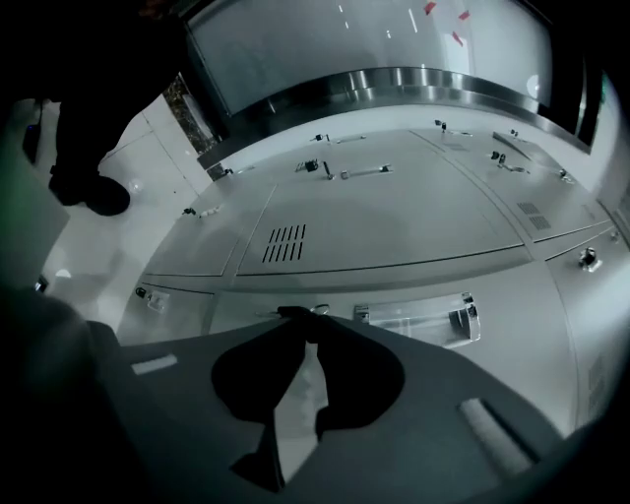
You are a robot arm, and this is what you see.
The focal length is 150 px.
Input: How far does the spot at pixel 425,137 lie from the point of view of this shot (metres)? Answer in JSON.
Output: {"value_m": 0.350}
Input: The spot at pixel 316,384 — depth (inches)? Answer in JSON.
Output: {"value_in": 4.6}
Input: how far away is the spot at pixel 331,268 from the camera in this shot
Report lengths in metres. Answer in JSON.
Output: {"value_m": 0.185}
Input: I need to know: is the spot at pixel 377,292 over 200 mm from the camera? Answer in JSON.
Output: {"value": false}
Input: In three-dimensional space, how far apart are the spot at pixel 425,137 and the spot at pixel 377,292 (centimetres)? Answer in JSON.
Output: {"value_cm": 54.7}
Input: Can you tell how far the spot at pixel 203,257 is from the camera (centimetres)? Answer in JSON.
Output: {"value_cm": 27.5}
